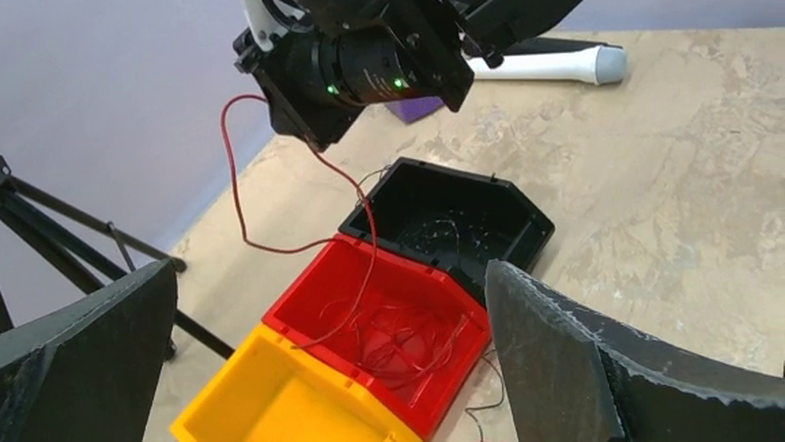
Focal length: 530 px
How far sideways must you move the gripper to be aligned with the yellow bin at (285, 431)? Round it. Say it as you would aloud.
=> Six centimetres to the left
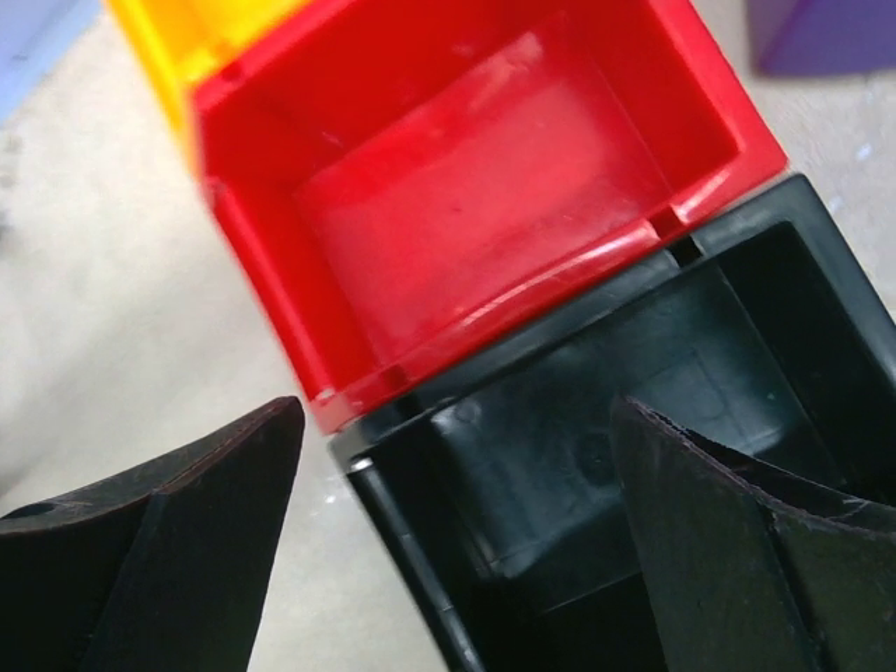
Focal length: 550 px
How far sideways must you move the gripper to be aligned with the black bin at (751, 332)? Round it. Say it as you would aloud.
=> Twelve centimetres to the right
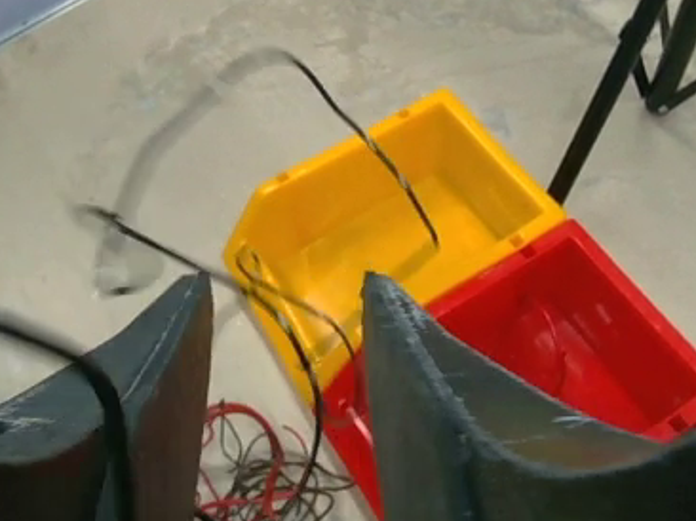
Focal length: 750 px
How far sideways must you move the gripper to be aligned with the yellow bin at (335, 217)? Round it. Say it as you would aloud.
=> Three centimetres to the right
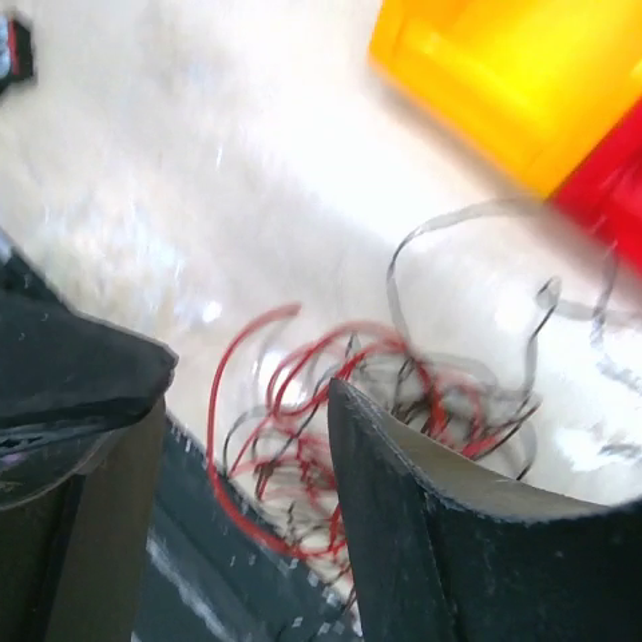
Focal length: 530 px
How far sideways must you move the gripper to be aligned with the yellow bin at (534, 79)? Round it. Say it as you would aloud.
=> Fifteen centimetres to the right
